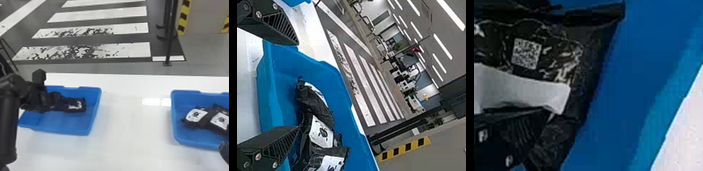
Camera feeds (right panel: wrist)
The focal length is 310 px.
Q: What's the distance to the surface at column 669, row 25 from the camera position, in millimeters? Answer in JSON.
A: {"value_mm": 160}
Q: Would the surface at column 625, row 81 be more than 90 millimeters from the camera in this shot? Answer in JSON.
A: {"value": true}
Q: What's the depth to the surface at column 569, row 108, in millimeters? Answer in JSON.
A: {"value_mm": 199}
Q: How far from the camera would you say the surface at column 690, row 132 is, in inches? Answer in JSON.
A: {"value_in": 10.0}
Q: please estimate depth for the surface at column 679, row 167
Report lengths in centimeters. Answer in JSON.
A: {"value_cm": 26.8}
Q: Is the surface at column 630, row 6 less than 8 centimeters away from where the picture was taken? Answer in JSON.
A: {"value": false}
